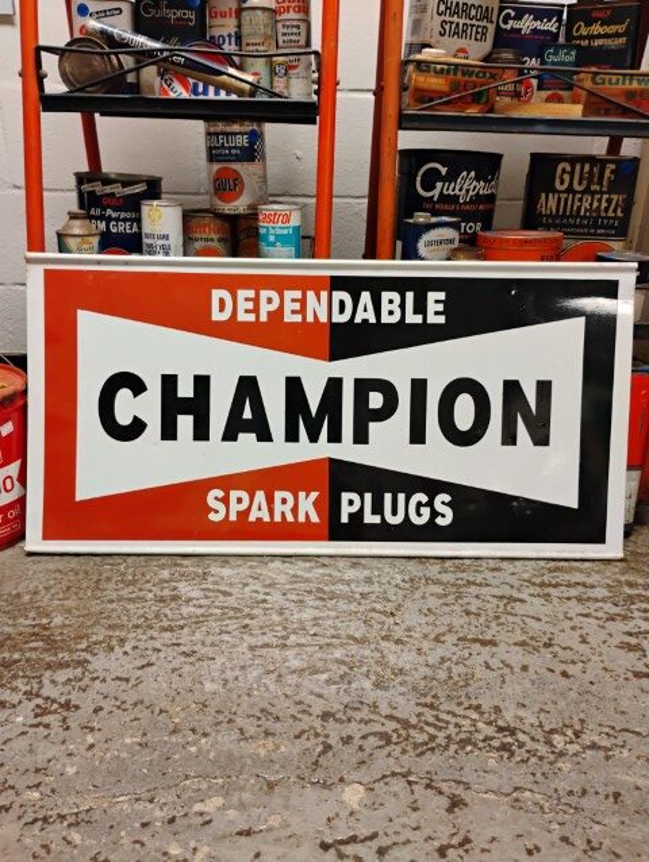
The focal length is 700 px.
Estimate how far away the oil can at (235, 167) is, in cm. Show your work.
Endpoints: (234, 122), (239, 214)
Real size ≈ 15.4 cm
Size in the image = √((239 − 234)² + (214 − 122)²) = 92 px
Distance = focal length × real size / size in the image = 700 × 15.4 / 92 = 117.2 cm
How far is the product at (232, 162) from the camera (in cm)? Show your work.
Endpoints: (234, 122), (238, 213)
Real size ≈ 15.4 cm
Size in the image = √((238 − 234)² + (213 − 122)²) = 91 px
Distance = focal length × real size / size in the image = 700 × 15.4 / 91 = 118.5 cm
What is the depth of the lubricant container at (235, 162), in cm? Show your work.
Endpoints: (234, 122), (239, 214)
Real size ≈ 15.4 cm
Size in the image = √((239 − 234)² + (214 − 122)²) = 92 px
Distance = focal length × real size / size in the image = 700 × 15.4 / 92 = 117.2 cm
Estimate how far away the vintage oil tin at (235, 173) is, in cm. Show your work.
Endpoints: (234, 122), (239, 214)
Real size ≈ 15.4 cm
Size in the image = √((239 − 234)² + (214 − 122)²) = 92 px
Distance = focal length × real size / size in the image = 700 × 15.4 / 92 = 117.2 cm
